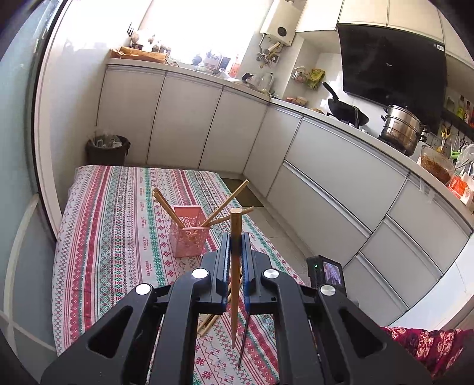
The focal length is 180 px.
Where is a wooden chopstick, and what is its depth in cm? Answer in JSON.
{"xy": [221, 207], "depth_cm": 36.5}
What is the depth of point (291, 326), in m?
0.048
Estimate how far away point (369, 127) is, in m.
1.072
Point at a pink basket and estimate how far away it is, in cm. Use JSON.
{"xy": [186, 242], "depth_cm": 37.8}
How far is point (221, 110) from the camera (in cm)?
118.5
